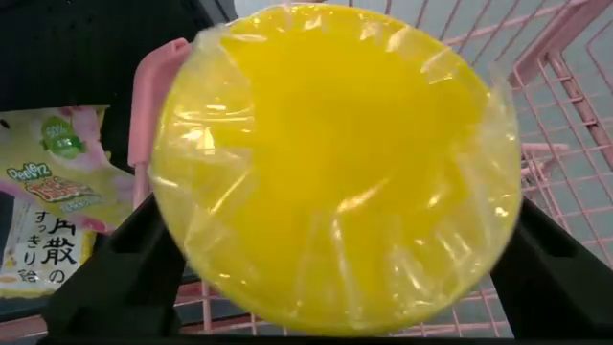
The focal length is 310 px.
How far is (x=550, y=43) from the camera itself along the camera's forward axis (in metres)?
0.322

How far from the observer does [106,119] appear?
0.237 metres

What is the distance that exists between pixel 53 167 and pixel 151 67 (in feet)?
0.465

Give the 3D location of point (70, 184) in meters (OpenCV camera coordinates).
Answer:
(-0.207, 0.010, 0.276)

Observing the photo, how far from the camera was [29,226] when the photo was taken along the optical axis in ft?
1.346

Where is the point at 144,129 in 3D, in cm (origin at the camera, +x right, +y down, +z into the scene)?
(-9.6, -2.6, 18.6)

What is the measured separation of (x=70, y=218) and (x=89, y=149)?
0.150 m

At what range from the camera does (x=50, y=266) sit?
15.45 inches

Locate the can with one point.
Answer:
(334, 164)

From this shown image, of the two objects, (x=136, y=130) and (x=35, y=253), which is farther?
(x=35, y=253)

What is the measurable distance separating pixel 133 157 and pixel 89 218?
0.212 m

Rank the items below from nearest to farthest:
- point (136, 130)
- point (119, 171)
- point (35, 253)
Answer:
point (136, 130)
point (119, 171)
point (35, 253)

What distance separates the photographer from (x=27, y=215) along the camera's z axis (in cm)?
41.6

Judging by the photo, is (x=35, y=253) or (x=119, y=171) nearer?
(x=119, y=171)

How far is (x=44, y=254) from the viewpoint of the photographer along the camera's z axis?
0.396 meters

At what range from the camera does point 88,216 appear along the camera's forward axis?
0.330 meters

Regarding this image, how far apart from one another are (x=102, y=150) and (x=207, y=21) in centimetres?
23.0

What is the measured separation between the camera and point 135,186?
174 millimetres
